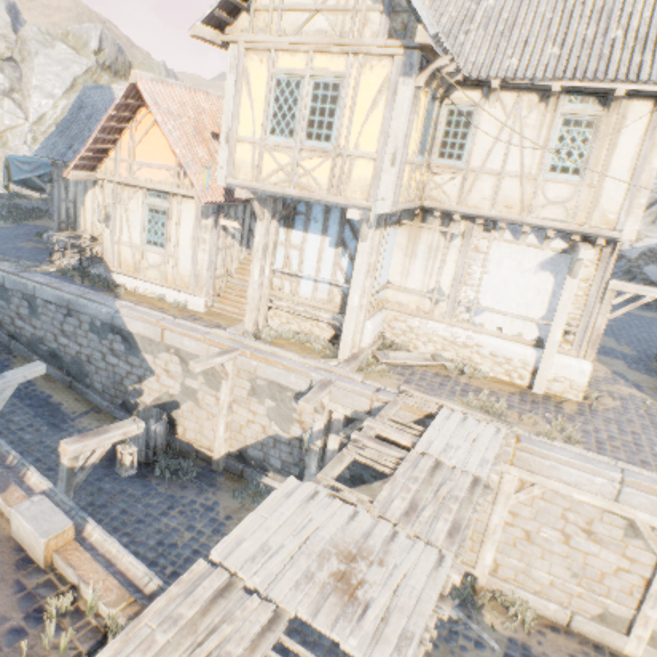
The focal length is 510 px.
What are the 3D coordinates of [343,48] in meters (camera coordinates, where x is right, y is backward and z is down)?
(0.26, -9.70, -5.46)

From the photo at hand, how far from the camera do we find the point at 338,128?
400 inches

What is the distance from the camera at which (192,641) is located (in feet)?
16.7

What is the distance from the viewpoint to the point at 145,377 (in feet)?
45.3

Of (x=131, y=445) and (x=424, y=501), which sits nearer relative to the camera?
(x=424, y=501)

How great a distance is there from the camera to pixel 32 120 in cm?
3513

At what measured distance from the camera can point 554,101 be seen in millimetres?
11398

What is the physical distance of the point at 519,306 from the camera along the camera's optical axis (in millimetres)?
13493

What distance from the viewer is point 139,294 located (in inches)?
606

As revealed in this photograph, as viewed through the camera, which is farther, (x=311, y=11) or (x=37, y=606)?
(x=311, y=11)

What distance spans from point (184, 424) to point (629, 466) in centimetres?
1005

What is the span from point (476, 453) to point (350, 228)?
6107 mm

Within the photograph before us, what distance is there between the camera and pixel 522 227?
1297 centimetres

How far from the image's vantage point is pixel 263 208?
12409 mm

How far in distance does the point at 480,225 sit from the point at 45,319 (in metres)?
12.8

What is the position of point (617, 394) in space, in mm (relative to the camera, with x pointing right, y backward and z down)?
(7295, -14281, 1625)

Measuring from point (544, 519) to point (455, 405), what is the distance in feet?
8.57

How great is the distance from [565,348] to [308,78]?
349 inches

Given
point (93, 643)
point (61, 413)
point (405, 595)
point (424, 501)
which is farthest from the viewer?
point (61, 413)

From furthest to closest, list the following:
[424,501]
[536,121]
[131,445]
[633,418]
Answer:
1. [633,418]
2. [536,121]
3. [131,445]
4. [424,501]

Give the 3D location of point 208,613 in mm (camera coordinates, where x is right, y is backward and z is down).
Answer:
(-1287, -5404, 2950)

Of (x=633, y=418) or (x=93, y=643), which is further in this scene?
(x=633, y=418)

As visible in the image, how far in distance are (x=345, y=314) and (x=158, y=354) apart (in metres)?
5.13
